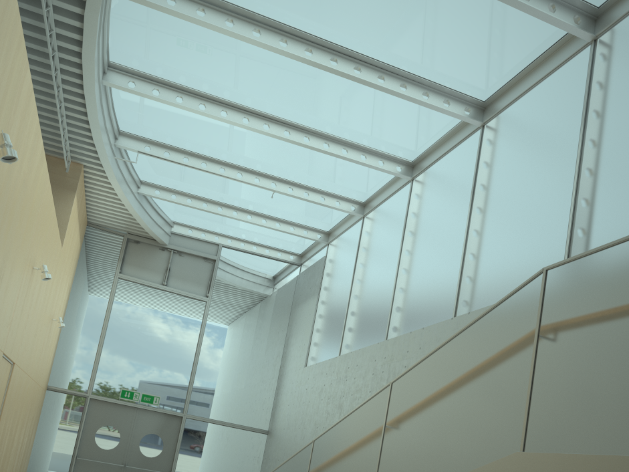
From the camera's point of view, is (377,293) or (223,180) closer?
(377,293)

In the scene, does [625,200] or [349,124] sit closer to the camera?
[625,200]

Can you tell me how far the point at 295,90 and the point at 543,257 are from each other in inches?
155

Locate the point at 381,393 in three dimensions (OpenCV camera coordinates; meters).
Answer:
(0.54, 1.23, 4.42)

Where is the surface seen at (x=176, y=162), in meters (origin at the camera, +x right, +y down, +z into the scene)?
(-2.23, -1.13, 9.81)

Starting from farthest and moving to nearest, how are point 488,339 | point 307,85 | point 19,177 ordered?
point 307,85 > point 19,177 > point 488,339

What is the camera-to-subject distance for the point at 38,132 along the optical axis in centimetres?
582

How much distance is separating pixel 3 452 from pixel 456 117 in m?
7.32

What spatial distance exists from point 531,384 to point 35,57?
667 cm

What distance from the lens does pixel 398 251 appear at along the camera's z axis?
8907 mm

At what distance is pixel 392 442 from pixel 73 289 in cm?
958

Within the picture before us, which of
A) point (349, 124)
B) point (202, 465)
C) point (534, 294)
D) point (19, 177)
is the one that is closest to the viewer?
point (534, 294)

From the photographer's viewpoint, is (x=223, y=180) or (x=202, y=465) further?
(x=202, y=465)

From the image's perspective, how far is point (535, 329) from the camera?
9.93 feet

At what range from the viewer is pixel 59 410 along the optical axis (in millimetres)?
10872

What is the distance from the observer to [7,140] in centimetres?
414

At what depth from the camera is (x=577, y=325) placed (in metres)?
2.77

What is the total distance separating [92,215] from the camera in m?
12.0

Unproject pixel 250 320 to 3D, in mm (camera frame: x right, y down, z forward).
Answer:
(-1446, 1871, 12934)

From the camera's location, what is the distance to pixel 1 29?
4.13m

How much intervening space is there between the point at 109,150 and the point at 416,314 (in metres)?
5.30

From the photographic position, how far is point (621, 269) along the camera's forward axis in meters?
2.66

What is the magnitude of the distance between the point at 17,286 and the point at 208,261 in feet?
23.0
